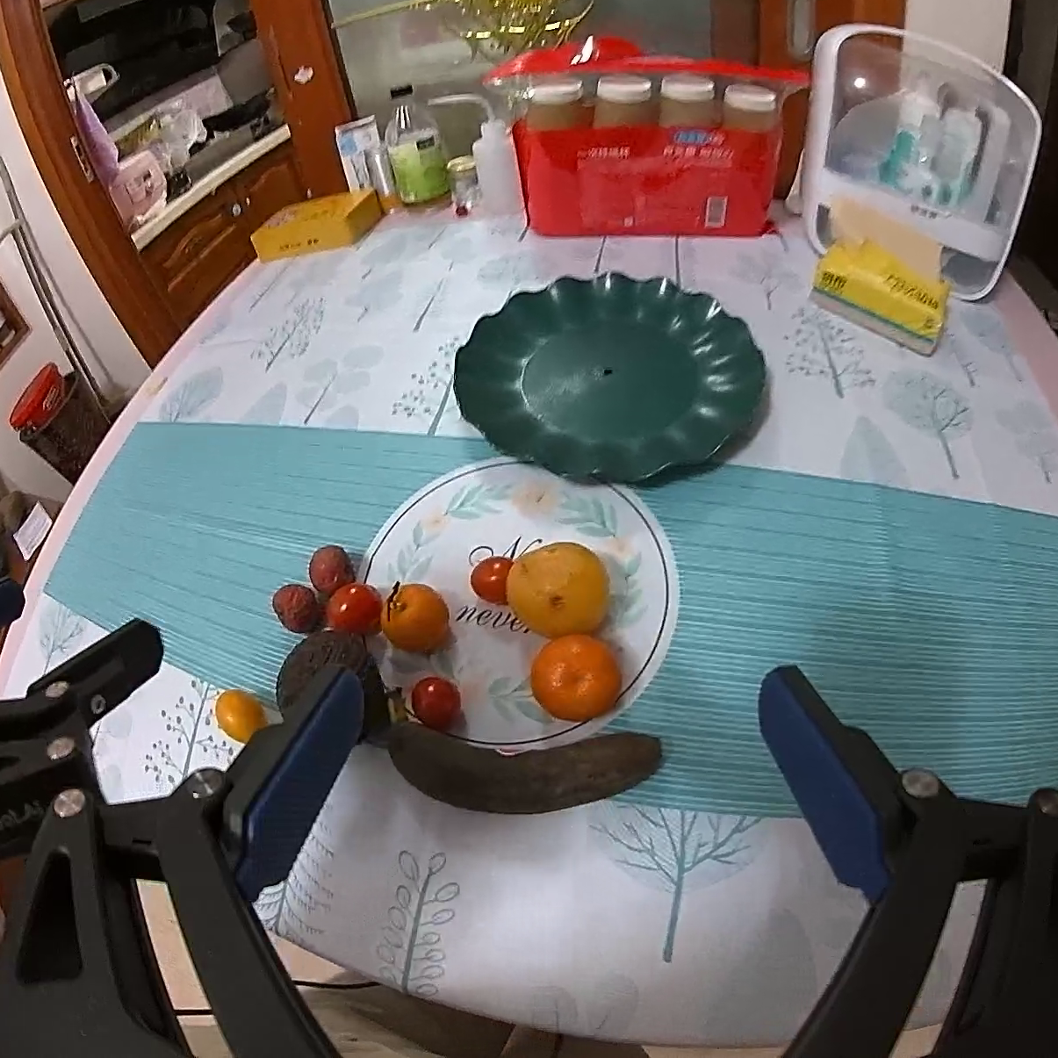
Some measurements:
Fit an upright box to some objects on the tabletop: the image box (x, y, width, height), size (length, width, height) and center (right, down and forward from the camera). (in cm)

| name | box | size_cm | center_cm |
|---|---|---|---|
| yellow orange fruit | [530, 635, 92, 87] | [4.1, 3.9, 3.5] | [2.4, 8.0, 26.7] |
| red cherry tomato | [411, 675, 50, 56] | [2.5, 2.4, 2.1] | [-4.9, 9.5, 27.7] |
| yellow orange fruit | [507, 542, 102, 96] | [4.9, 4.4, 4.6] | [1.7, 3.8, 28.8] |
| yellow orange fruit | [380, 583, 70, 70] | [3.3, 3.2, 3.4] | [-6.2, 5.4, 29.8] |
| green scalloped plate | [454, 273, 313, 209] | [23.1, 21.9, 2.1] | [6.4, -12.7, 40.1] |

